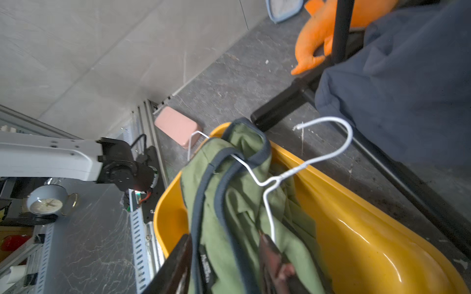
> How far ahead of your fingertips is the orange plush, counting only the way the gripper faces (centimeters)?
35 centimetres.
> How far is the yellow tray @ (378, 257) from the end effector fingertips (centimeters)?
24 centimetres.
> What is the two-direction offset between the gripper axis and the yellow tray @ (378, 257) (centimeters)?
Right: 20 centimetres; down: 13 centimetres.
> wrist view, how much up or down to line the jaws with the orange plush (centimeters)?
Up: 13 centimetres.
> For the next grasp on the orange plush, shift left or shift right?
Right.
